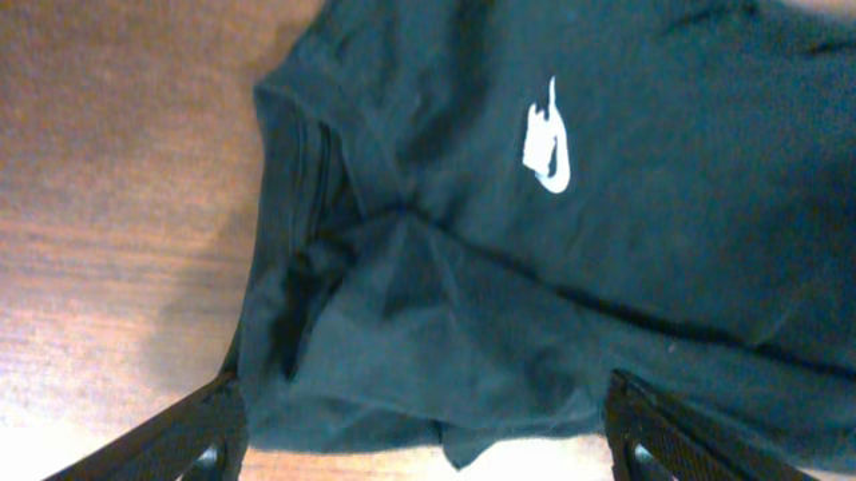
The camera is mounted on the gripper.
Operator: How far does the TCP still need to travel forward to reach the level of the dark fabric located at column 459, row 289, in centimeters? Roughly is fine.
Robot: Around 9 centimeters forward.
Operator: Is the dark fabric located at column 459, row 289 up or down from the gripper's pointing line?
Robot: Go down.
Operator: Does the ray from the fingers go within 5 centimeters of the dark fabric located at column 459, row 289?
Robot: yes
